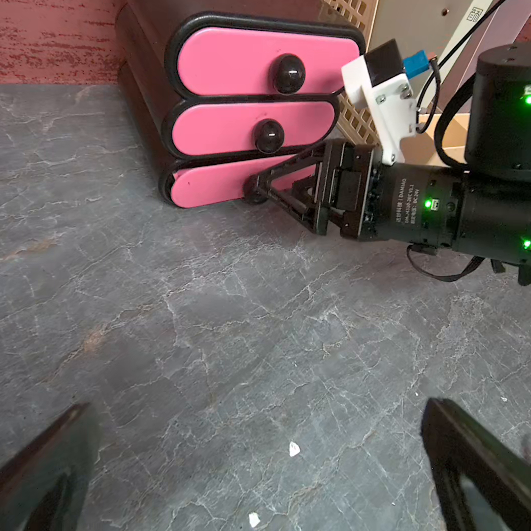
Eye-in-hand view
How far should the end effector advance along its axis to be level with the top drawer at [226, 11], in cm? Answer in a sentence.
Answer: The top drawer at [226, 11] lies ahead of the gripper tips, along the gripper axis, by 22.3 cm.
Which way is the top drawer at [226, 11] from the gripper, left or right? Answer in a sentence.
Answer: The lateral correction needed for the top drawer at [226, 11] is to the left.
